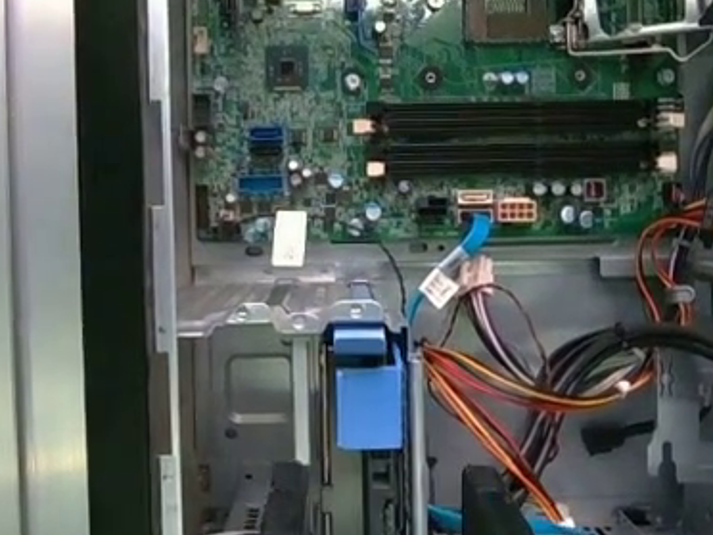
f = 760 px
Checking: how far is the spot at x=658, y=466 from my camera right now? 35.2 cm
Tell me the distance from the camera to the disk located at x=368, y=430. 24.6 cm
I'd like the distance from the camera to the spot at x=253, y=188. 37.1 cm
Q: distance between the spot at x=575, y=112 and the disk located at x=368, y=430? 20.8 cm
